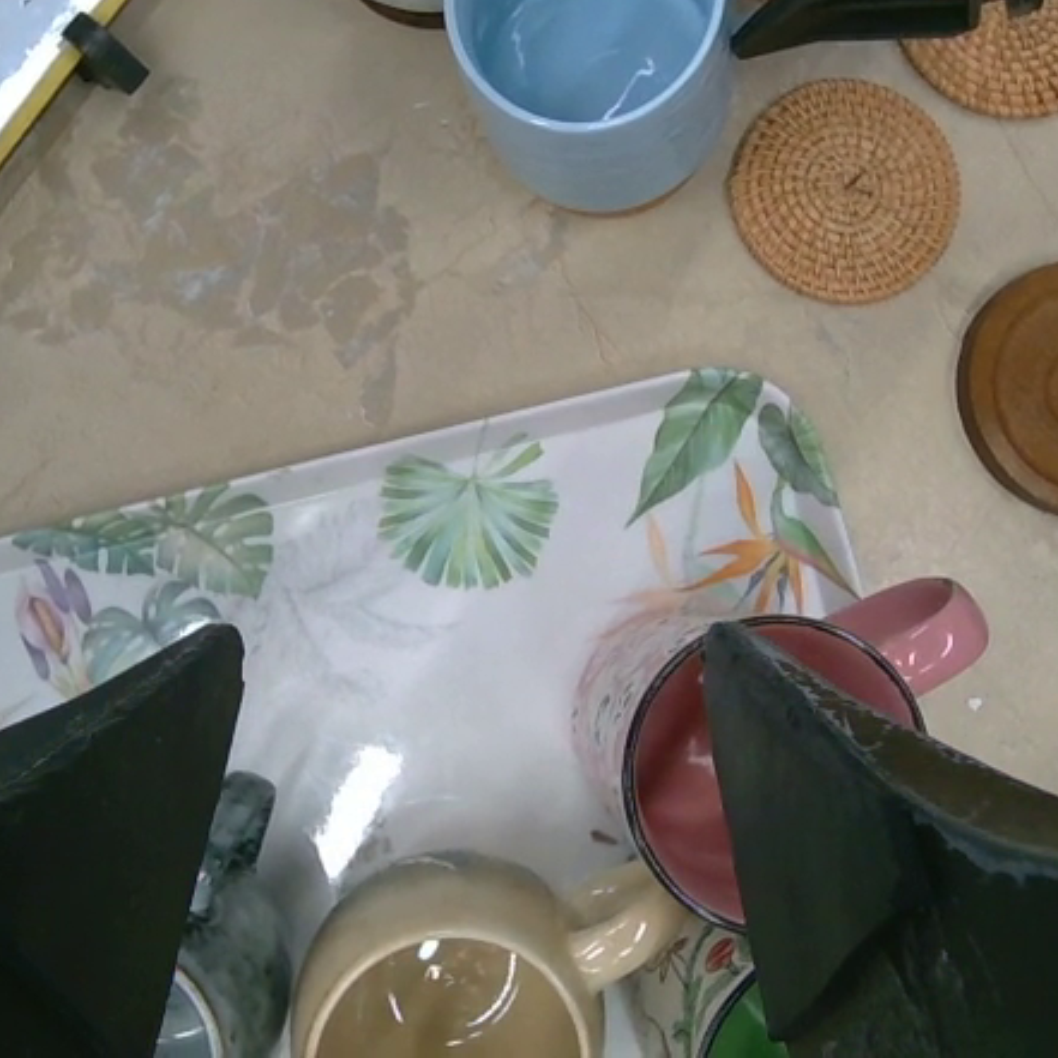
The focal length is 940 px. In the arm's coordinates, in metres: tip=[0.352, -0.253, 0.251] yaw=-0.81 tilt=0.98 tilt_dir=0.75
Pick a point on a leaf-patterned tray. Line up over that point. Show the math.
Leaf-patterned tray: at (423, 588)
Where the gripper would land: (488, 635)
Gap right in the picture ≈ -0.026 m
Gap up in the picture ≈ 0.018 m
Picture right, in the arm's axes = (cos(yaw), sin(yaw)) = (cos(-0.81), sin(-0.81)) = (0.689, -0.724)
Picture up, in the arm's axes = (-sin(yaw), cos(yaw)) = (0.724, 0.689)
Move = gap right × picture right + gap up × picture up = -0.026 × (0.689, -0.724) + 0.018 × (0.724, 0.689) = (-0.005, 0.031) m
Target = tip + move = (0.352, -0.253) + (-0.005, 0.031) = (0.347, -0.222) m
Distance to move = √((-0.005)² + 0.031²) = 0.031 m
Already lined up (within 0.02 m)? 0.031 ≥ 0.02, so no
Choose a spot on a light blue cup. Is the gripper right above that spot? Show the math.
Light blue cup: at (588, 37)
Where the gripper would land: (488, 635)
Gap right in the picture ≈ 0.039 m
Gap up in the picture ≈ 0.234 m
Picture right, in the arm's axes = (cos(yaw), sin(yaw)) = (cos(-0.81), sin(-0.81)) = (0.689, -0.724)
Picture up, in the arm's axes = (-sin(yaw), cos(yaw)) = (0.724, 0.689)
Move = gap right × picture right + gap up × picture up = 0.039 × (0.689, -0.724) + 0.234 × (0.724, 0.689) = (0.196, 0.133) m
Target = tip + move = (0.352, -0.253) + (0.196, 0.133) = (0.548, -0.120) m
Distance to move = √(0.196² + 0.133²) = 0.237 m
Lined up (within 0.02 m)? 0.237 ≥ 0.02, so no
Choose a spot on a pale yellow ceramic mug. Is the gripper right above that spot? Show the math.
Pale yellow ceramic mug: at (406, 956)
Where the gripper would land: (488, 635)
Gap right in the picture ≈ -0.025 m
Gap up in the picture ≈ -0.102 m
Picture right, in the arm's axes = (cos(yaw), sin(yaw)) = (cos(-0.81), sin(-0.81)) = (0.689, -0.724)
Picture up, in the arm's axes = (-sin(yaw), cos(yaw)) = (0.724, 0.689)
Move = gap right × picture right + gap up × picture up = -0.025 × (0.689, -0.724) + (-0.102) × (0.724, 0.689) = (-0.091, -0.052) m
Target = tip + move = (0.352, -0.253) + (-0.091, -0.052) = (0.261, -0.305) m
Distance to move = √((-0.091)² + (-0.052)²) = 0.105 m
Lined up (within 0.02 m)? 0.105 ≥ 0.02, so no
